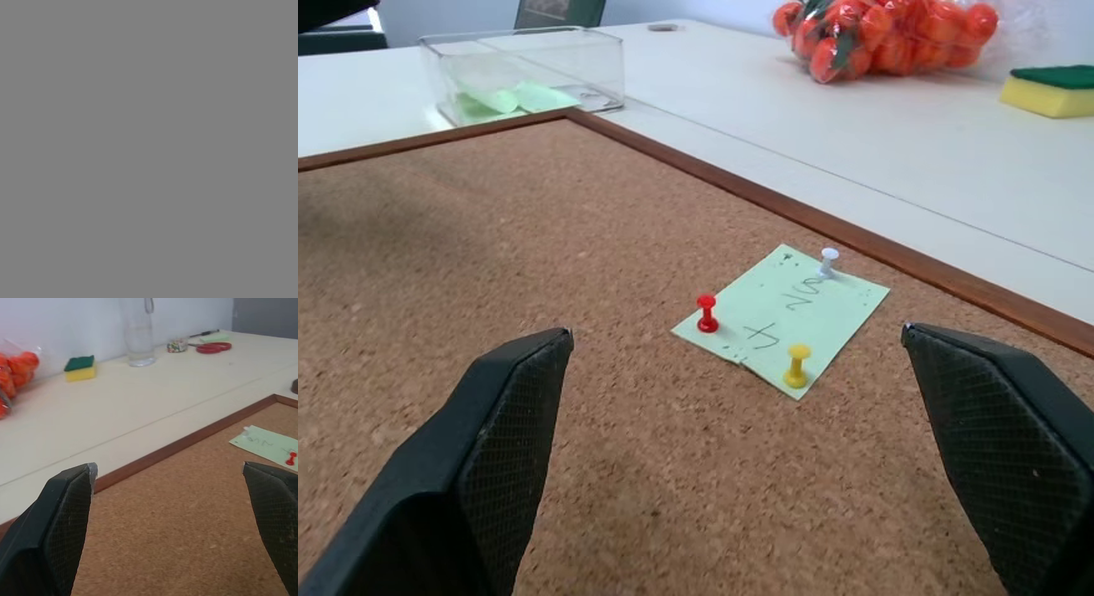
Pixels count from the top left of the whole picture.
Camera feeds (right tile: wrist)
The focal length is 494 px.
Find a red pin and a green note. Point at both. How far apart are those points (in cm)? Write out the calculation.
Red pin: at (706, 313), depth ≈ 16.8 cm
Green note: at (783, 314), depth ≈ 18.0 cm
Difference in the image plane ≈ 2.9 cm
Depth difference = 18.0 − 16.8 = 1.2 cm
Straight-line distance = √(difference in the image plane² + depth difference²) = √(2.9² + 1.2²) = 3.1 cm
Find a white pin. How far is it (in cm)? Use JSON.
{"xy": [828, 261], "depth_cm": 19.8}
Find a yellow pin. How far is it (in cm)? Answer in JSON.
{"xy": [796, 365], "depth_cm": 14.9}
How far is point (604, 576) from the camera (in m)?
0.10
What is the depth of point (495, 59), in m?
0.36
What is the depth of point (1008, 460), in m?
0.07
